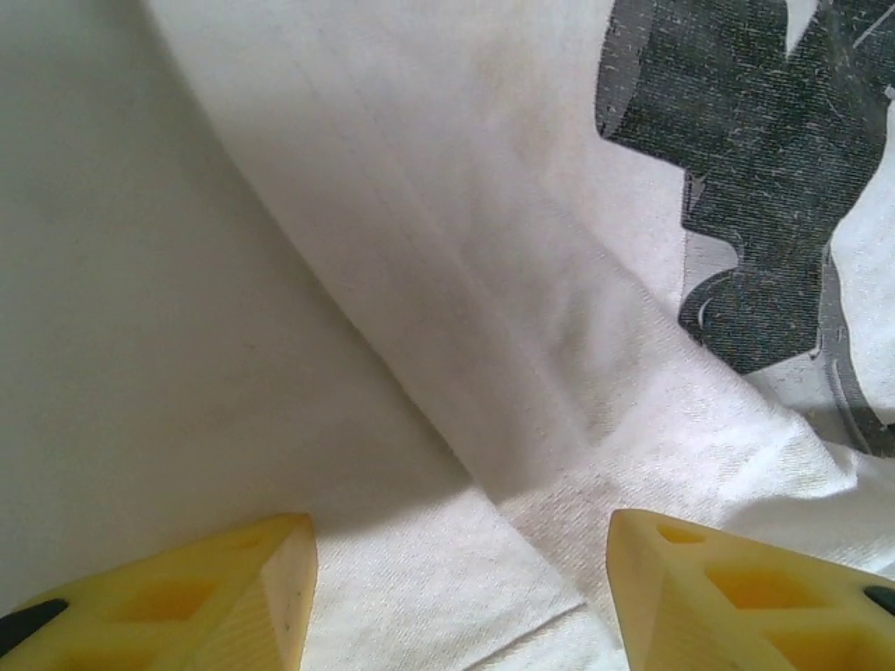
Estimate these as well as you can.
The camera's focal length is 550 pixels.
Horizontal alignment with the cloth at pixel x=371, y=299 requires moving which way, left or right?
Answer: Left.
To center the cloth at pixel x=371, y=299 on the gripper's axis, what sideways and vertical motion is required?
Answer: 1.6 centimeters to the left / 3.5 centimeters up.
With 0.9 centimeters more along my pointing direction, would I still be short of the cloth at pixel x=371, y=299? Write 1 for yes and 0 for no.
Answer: 1
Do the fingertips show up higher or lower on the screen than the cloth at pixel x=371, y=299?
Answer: Lower.
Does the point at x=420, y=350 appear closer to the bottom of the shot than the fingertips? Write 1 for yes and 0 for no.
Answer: 0.
